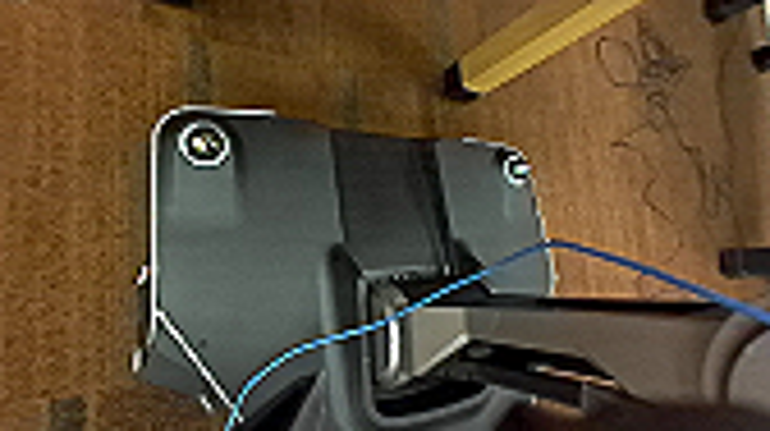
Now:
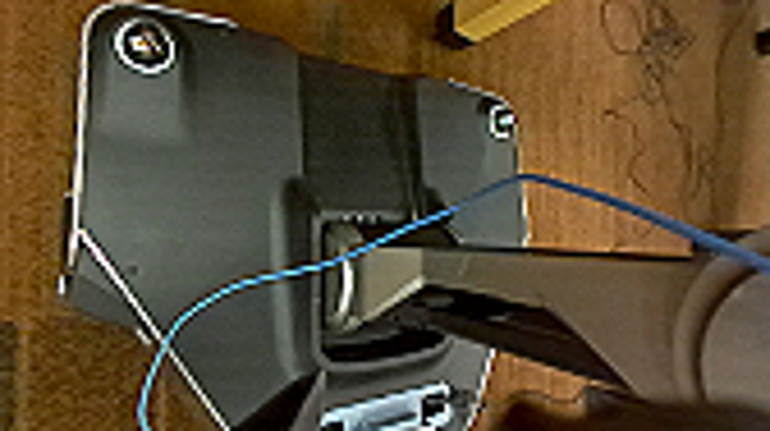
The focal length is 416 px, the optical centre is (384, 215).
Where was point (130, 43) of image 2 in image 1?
[192, 143]
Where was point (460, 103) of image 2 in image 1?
[476, 158]
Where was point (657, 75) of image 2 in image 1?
[661, 103]
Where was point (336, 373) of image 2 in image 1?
[388, 427]
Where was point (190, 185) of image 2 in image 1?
[247, 261]
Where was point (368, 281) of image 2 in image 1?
[416, 339]
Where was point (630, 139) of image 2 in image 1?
[641, 167]
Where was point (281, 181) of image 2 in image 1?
[326, 249]
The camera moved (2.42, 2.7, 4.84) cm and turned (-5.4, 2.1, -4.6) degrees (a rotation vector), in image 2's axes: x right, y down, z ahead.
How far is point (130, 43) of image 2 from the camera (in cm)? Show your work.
Same point in image 1: (192, 143)
Lens distortion: small
Corrected for the turn = (192, 143) rotated by (5.4, -2.1, 4.6) degrees = (177, 84)
Disparity in x = 177 − 130 = 47 px
Pixels from centre = 177 − 384 = -207 px
Depth = (focal length × move right − pixels from centre × move ahead) / disparity = (416 × 2.42 − (-207) × 4.84) / 47 = (1006.72 − (-1001.88)) / 47 = 2008.6 / 47 = 42.7 cm
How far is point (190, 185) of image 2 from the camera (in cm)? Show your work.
Same point in image 1: (247, 261)
Lens distortion: small
Corrected for the turn = (247, 261) rotated by (5.4, -2.1, 4.6) degrees = (229, 210)
Disparity in x = 229 − 190 = 39 px
Pixels from centre = 229 − 384 = -155 px
Depth = (focal length × move right − pixels from centre × move ahead) / disparity = (416 × 2.42 − (-155) × 4.84) / 39 = (1006.72 − (-750.2)) / 39 = 1756.92 / 39 = 45.0 cm
